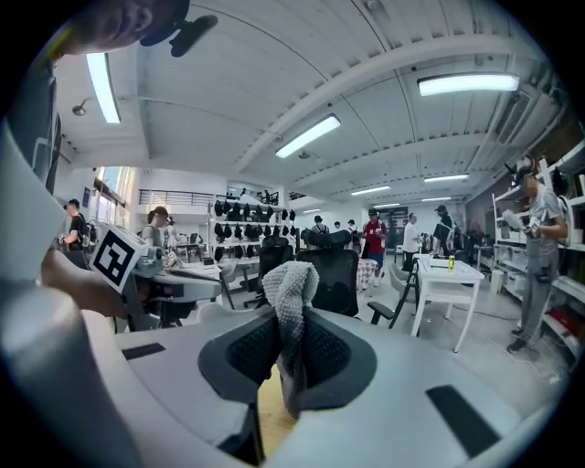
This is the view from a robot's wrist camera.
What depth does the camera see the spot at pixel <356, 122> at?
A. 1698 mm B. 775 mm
A
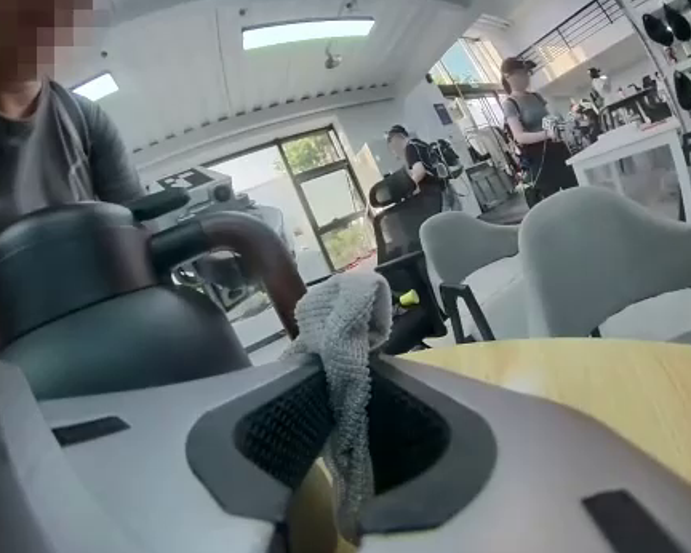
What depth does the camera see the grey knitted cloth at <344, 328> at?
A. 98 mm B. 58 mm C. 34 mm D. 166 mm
A
